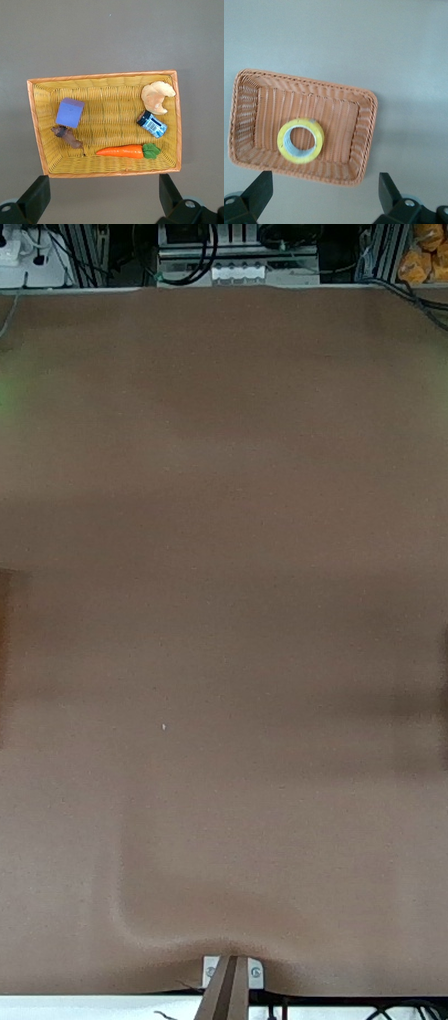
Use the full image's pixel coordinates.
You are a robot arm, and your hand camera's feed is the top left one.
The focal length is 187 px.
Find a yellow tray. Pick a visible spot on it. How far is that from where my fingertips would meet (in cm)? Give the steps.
Where the fingertips would meet: at (105, 177), depth ≈ 16.4 cm
Yellow tray: at (40, 138), depth ≈ 50.9 cm
Ahead = object depth - fingertip depth = 50.9 - 16.4 = 34.5 cm
Right of the fingertips ≈ -20.1 cm
Down from the fingertips ≈ 1.9 cm
Total distance = √(ahead² + right² + down²) = √(34.5² + (-20.1)² + 1.9²) = 40.0 cm
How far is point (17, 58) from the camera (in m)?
0.546
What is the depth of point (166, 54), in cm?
53.4
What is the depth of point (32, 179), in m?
0.607
